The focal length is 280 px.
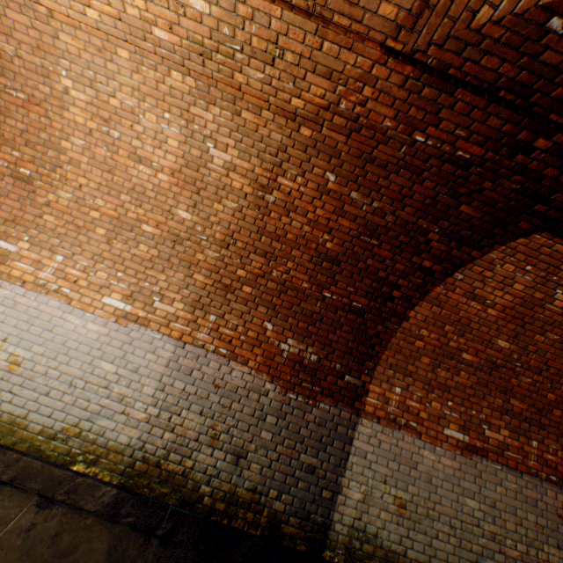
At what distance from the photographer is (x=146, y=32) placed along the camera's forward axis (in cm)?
276

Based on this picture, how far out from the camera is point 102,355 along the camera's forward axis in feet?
11.5

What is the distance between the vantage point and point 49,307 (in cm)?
358

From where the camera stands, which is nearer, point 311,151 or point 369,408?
point 311,151

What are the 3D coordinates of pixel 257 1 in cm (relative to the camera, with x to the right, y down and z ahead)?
(-19, -225, 226)

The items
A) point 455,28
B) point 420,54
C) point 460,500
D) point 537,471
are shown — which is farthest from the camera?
point 537,471

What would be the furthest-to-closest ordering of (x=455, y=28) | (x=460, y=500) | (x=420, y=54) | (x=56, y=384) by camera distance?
(x=460, y=500), (x=56, y=384), (x=420, y=54), (x=455, y=28)

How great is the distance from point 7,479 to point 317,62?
5045mm

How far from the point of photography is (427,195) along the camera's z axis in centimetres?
338

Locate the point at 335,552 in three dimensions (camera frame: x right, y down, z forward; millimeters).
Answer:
(624, 3121, 3248)

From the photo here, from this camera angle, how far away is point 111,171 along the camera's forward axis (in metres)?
3.86

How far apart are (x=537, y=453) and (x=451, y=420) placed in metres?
1.39

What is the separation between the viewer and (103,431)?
324 centimetres

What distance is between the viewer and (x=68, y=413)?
3.24 metres

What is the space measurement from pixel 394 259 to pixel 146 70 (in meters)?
3.81

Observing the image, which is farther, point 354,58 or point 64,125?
point 64,125

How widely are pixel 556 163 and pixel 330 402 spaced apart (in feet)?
11.5

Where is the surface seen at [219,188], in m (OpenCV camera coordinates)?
(-0.84, -1.26, 3.81)

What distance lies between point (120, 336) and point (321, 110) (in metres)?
3.56

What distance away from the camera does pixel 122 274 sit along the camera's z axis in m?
3.86

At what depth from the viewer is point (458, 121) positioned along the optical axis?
254 centimetres

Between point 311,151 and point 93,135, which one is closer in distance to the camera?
point 311,151

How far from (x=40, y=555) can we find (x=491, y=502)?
5067mm
